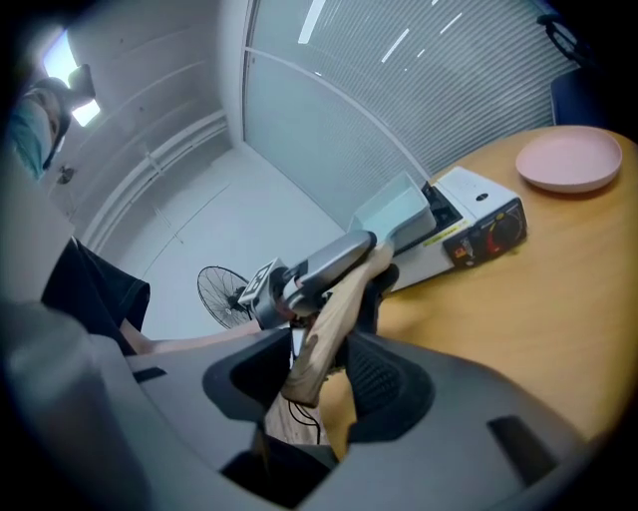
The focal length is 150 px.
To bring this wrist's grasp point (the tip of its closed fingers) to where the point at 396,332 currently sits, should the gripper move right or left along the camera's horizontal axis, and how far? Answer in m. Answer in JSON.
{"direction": "right", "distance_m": 0.140}

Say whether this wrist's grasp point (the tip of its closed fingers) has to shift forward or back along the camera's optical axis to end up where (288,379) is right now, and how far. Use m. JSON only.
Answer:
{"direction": "back", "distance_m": 0.031}

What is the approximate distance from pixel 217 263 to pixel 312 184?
4.133 ft

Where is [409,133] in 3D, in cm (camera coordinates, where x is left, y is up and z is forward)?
(-48.4, 65.8, 61.5)

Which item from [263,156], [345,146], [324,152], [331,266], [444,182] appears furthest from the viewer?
[263,156]

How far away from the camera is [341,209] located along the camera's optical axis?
1475 millimetres

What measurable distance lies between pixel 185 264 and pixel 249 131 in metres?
1.595

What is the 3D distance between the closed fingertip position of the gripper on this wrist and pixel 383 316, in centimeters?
23.5

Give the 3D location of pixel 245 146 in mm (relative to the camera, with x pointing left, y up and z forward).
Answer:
(904, 1323, 1499)

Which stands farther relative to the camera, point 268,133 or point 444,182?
point 268,133

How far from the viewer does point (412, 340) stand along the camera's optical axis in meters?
0.194

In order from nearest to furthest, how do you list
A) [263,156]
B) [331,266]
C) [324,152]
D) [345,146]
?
[331,266] → [345,146] → [324,152] → [263,156]

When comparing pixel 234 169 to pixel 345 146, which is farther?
pixel 234 169

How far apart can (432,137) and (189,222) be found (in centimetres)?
219.8

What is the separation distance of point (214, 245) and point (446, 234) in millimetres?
1755

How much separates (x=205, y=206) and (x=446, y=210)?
1993 millimetres

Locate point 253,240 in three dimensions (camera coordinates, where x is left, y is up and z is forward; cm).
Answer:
(68.2, 15.1, 147.6)

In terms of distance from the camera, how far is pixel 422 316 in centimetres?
21.1

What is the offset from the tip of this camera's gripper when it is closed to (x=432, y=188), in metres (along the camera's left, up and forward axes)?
(-0.293, 0.223, 0.208)

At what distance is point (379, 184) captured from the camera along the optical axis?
100.2 cm

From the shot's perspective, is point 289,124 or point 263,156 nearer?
point 289,124

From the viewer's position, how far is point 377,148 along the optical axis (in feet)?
2.622

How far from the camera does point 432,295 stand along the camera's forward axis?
0.223 metres

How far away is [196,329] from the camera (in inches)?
46.85

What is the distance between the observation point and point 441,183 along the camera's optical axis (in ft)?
0.968

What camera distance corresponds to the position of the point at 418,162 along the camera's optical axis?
70.9 centimetres

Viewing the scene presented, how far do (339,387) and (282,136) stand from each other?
1.657 meters
